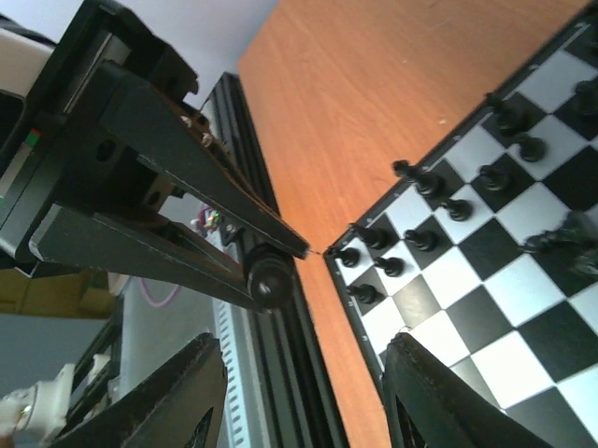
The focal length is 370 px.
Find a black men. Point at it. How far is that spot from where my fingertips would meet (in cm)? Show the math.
Where the fingertips would meet: at (303, 352), depth ≈ 9.5 cm
Black men: at (422, 239), depth ≈ 26.2 cm
Ahead = object depth − fingertip depth = 26.2 − 9.5 = 16.7 cm
Right of the fingertips ≈ 8.7 cm
Down from the fingertips ≈ -2.2 cm
Total distance = √(ahead² + right² + down²) = √(16.7² + 8.7² + (-2.2)²) = 19.0 cm
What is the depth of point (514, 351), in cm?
20.7
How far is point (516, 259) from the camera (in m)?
0.218
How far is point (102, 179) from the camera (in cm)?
13.0
